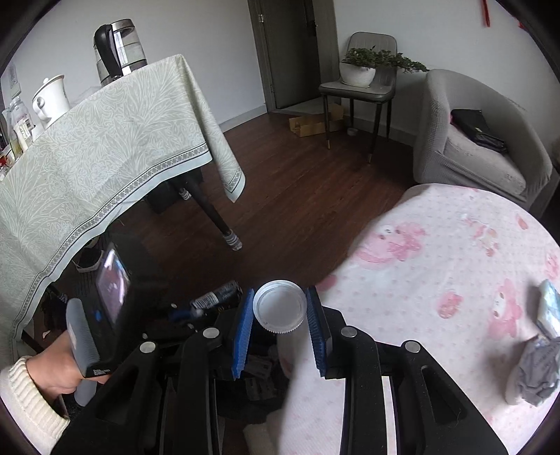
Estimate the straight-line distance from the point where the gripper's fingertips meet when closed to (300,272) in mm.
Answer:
644

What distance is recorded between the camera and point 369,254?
16.6cm

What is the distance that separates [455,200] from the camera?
19.3 cm

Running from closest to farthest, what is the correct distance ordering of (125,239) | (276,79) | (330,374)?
(330,374)
(125,239)
(276,79)

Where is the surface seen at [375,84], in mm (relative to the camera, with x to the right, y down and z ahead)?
(610, -954, 1010)

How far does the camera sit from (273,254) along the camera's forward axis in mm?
829

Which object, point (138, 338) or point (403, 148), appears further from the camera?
point (403, 148)

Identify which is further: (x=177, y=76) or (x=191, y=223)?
(x=191, y=223)

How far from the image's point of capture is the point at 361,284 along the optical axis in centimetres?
15.1

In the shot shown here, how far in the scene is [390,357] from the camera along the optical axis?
6.4 centimetres

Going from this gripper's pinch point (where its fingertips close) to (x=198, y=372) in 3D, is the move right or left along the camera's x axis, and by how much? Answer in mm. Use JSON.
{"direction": "left", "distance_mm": 26}

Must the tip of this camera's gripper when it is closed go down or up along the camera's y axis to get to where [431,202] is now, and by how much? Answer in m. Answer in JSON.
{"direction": "up", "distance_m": 0.074}

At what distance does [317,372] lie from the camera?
11.5cm

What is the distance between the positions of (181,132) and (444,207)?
19.84 inches

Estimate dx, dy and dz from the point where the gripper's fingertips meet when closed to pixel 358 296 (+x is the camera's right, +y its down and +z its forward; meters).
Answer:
(0.057, 0.008, 0.016)

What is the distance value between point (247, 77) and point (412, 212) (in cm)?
215.8

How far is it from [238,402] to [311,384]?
1.785 feet

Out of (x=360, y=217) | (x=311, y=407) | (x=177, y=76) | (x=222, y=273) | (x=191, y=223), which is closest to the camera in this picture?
(x=311, y=407)

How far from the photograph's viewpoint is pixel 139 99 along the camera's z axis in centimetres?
30.8

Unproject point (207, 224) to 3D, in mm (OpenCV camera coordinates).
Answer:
(-347, -54, 993)

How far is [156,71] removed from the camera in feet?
0.97

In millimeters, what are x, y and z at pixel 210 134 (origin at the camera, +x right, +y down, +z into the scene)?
(-165, -245, 461)

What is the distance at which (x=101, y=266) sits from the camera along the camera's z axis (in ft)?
0.47

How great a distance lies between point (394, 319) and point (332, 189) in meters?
0.98

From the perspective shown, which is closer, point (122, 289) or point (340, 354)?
point (340, 354)

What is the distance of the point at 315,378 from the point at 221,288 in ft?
0.60

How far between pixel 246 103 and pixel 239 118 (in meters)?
0.18
